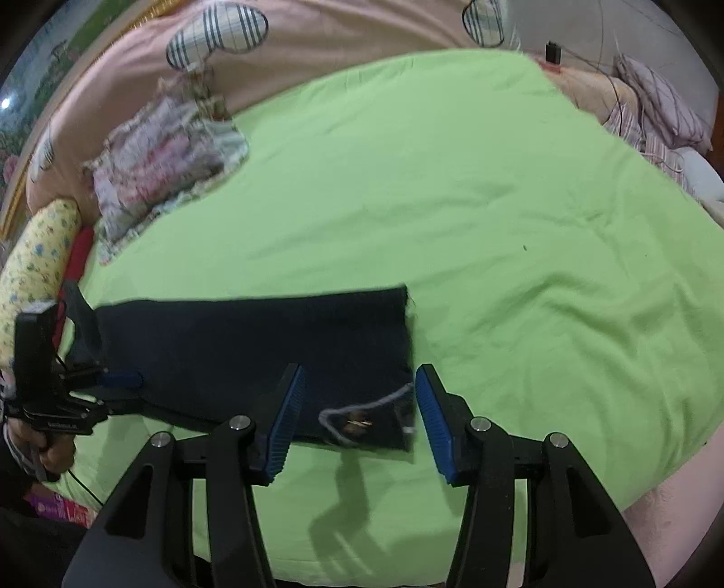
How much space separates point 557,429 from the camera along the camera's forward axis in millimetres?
127

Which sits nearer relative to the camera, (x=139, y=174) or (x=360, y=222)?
(x=360, y=222)

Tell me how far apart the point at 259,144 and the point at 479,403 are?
0.494 m

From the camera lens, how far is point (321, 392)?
0.176 meters

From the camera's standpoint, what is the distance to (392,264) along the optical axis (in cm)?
22.3

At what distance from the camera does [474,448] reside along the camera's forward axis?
0.226 feet

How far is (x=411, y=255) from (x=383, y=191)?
9.0cm

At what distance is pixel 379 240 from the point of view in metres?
0.239

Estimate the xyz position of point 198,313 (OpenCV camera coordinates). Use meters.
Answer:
(-0.165, 0.015, 0.248)

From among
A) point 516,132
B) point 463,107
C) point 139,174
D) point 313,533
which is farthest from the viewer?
point 139,174

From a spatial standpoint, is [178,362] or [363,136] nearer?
[178,362]

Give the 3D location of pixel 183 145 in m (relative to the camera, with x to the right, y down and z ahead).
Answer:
(-0.324, -0.280, 0.375)

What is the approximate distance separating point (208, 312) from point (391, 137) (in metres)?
0.297

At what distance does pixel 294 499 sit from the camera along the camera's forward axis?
0.153 m

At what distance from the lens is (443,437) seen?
0.077 meters

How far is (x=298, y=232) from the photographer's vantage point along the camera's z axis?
277 millimetres

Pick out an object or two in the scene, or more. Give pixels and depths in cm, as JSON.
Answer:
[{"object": "pants", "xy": [254, 362], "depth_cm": 20.7}, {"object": "green sheet", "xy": [498, 225], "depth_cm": 21.0}, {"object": "pale drawstring", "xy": [363, 408], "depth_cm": 16.3}]

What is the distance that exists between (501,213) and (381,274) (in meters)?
0.121
